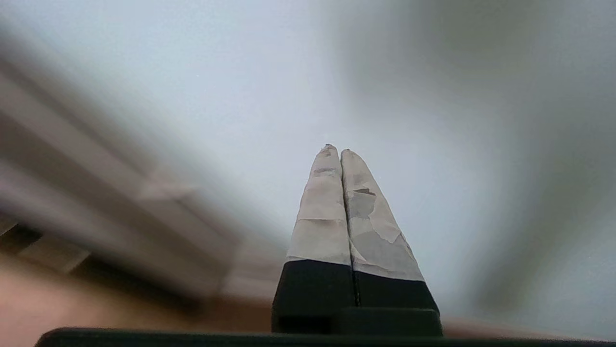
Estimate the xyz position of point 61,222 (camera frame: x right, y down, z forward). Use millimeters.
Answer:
(-543, 105, 662)

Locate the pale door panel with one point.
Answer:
(240, 72)

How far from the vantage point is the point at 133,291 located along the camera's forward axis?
83.6 centimetres

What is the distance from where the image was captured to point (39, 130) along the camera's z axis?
555mm

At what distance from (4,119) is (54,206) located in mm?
190

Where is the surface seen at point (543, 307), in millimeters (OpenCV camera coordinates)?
(440, 248, 561)

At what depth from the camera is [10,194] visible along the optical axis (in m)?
0.59

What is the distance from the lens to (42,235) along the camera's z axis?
2.254ft

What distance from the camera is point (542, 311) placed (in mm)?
579

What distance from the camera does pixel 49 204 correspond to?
621 mm

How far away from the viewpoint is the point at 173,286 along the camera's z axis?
99.8 centimetres

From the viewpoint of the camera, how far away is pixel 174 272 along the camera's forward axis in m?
0.89
